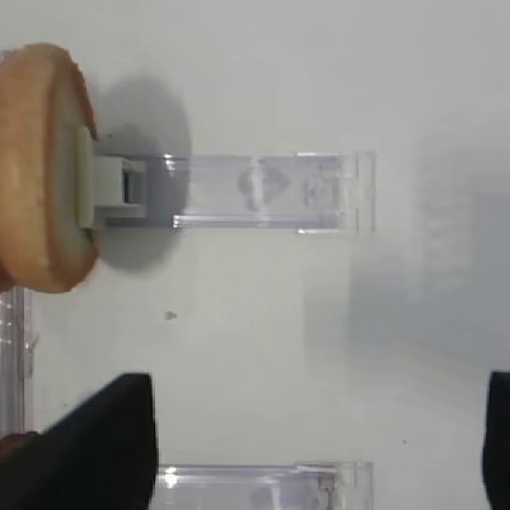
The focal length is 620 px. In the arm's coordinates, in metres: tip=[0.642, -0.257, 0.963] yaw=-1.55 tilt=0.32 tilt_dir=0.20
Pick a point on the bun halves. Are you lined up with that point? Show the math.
Bun halves: pixel (36, 169)
Going straight down, the gripper lands at: (338, 316)
Error right in the picture: about -0.096 m
Error up in the picture: about 0.057 m
Picture right, in the arm's axes = (cos(yaw), sin(yaw)) = (cos(-1.55), sin(-1.55)) = (0.021, -1.000)
Picture up, in the arm's axes = (-sin(yaw), cos(yaw)) = (1.000, 0.021)
Move = error right * picture right + error up * picture up = -0.096 * (0.021, -1.000) + 0.057 * (1.000, 0.021) = (0.055, 0.097) m
Target = tip + move = (0.642, -0.257) + (0.055, 0.097) = (0.697, -0.160) m
Distance to move = sqrt(0.055^2 + 0.097^2) = 0.112 m
Lined up (within 0.02 m)? 0.112 >= 0.02, so no
